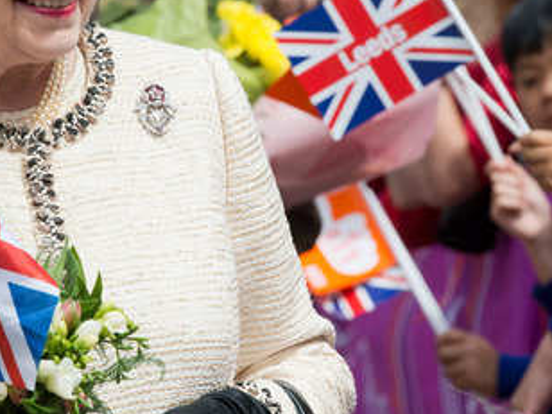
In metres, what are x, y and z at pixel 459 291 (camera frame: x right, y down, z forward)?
(0.55, 0.25, 12.76)

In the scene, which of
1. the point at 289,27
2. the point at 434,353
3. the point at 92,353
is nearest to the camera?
the point at 92,353

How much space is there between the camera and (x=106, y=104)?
23.4 ft

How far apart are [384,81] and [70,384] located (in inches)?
194

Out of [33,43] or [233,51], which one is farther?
[233,51]

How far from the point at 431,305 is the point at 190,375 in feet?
15.8

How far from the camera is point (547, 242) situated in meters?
11.4

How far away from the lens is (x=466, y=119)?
492 inches

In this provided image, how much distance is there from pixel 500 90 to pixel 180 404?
390 centimetres

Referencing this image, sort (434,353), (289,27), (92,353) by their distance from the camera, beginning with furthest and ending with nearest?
1. (434,353)
2. (289,27)
3. (92,353)

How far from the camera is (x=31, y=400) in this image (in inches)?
239

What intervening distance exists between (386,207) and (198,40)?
2.93m

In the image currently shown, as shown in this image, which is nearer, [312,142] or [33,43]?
[33,43]

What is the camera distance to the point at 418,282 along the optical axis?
11613 mm

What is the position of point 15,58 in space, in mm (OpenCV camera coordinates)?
(-426, -243, 6917)

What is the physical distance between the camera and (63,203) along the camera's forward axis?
695 centimetres

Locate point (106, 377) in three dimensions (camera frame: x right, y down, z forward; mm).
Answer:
(-248, 249, 6214)

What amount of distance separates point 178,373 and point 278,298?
0.48 meters

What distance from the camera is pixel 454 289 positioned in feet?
42.0

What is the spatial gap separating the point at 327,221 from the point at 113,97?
4.94 m

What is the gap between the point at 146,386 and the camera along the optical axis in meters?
6.80

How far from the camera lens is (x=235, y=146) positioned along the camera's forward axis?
723 cm
